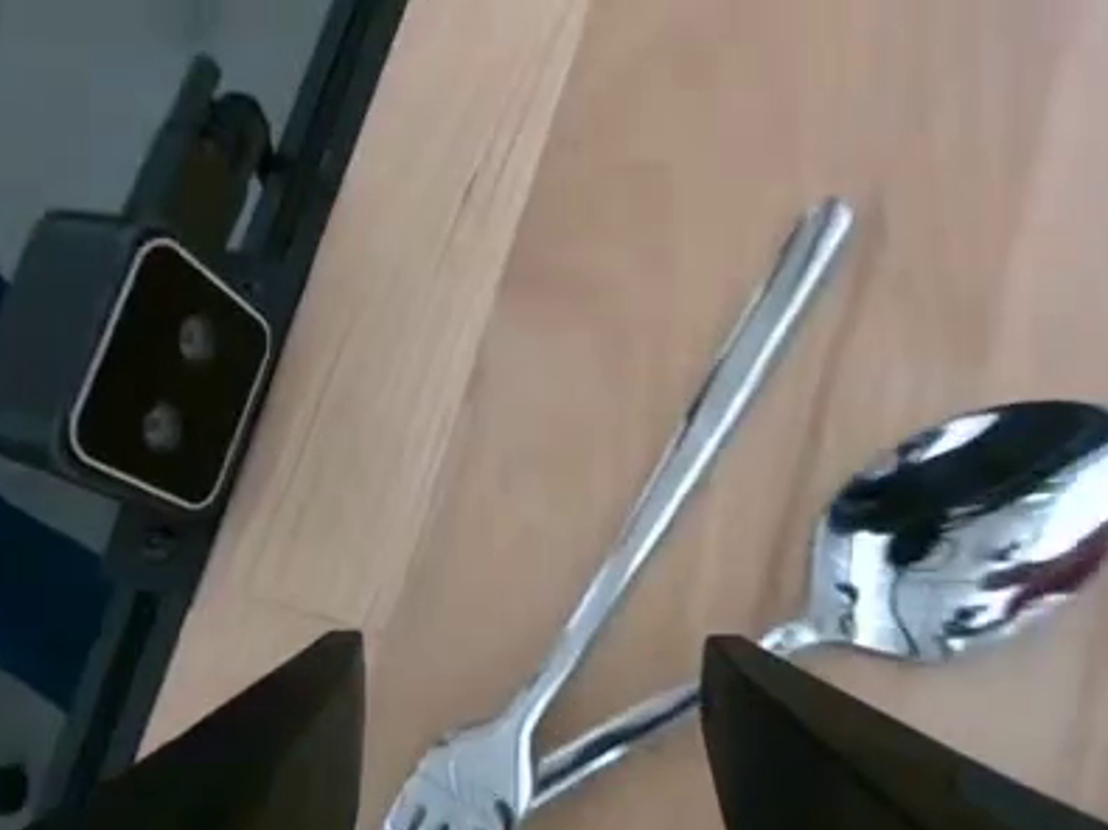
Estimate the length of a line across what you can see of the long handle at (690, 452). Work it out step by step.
Real span ~ 11.5 cm
Edge pixels: (525, 732), (840, 201)
Apparent span = sqrt((840 - 525)**2 + (732 - 201)**2) = 617 px
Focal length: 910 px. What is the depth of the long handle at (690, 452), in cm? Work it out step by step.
Depth = focal length * real span / apparent span = 910 * 11.5 / 617 = 17.0 cm
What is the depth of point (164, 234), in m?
0.16
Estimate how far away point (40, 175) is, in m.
1.31
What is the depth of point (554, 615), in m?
0.17
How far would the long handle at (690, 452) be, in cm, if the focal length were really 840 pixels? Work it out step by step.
Depth = focal length * real span / apparent span = 840 * 11.5 / 617 = 15.7 cm
